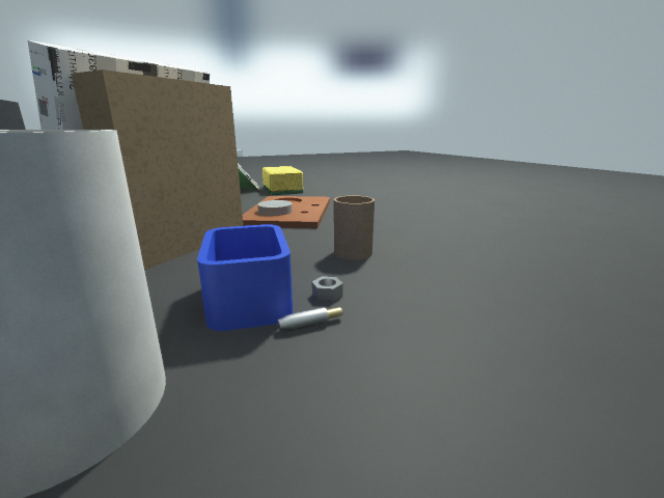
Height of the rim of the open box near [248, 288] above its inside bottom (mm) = 38
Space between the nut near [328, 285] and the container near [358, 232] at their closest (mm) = 62
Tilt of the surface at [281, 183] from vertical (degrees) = 0
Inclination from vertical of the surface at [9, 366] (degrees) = 0
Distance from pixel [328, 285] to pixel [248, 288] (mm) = 70
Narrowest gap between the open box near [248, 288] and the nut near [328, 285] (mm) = 17
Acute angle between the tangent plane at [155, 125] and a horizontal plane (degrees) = 90
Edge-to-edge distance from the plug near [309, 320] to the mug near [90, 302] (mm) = 62
